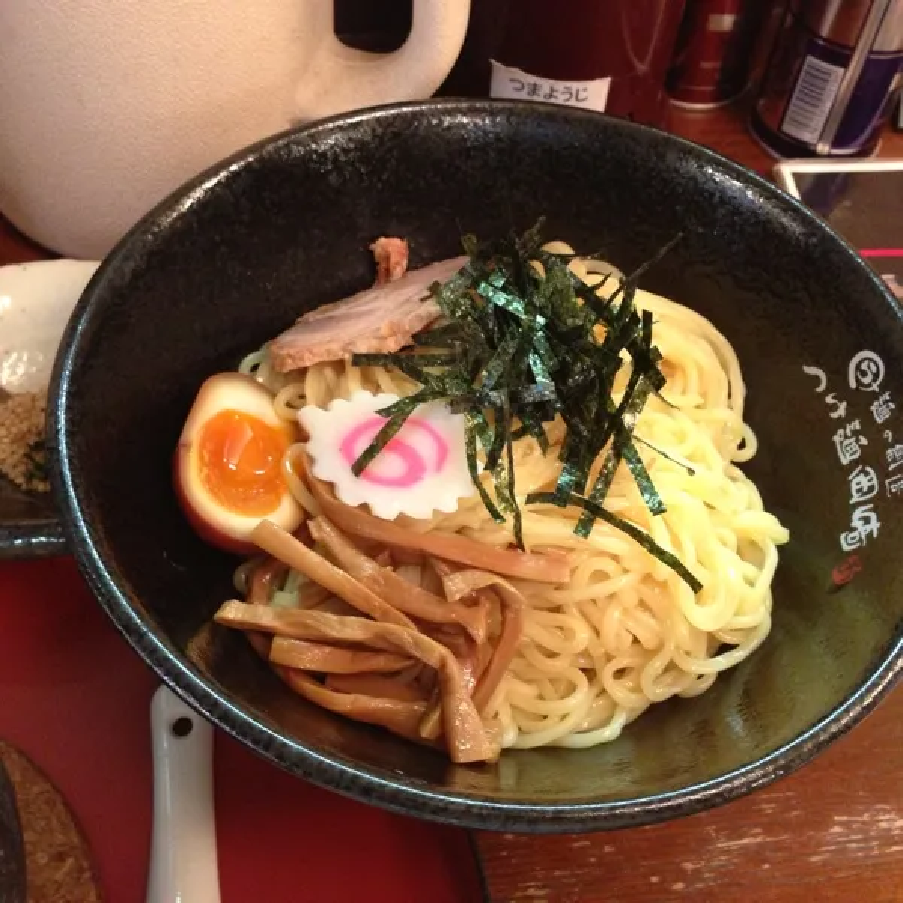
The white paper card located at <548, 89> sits 51.9 cm from the camera.
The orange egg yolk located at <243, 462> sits 44.2 cm from the camera.
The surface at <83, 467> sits 39.7 cm from the camera.
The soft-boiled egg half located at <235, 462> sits 44.0 cm from the camera.
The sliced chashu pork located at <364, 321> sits 46.4 cm from the camera.
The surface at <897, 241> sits 58.2 cm from the camera.
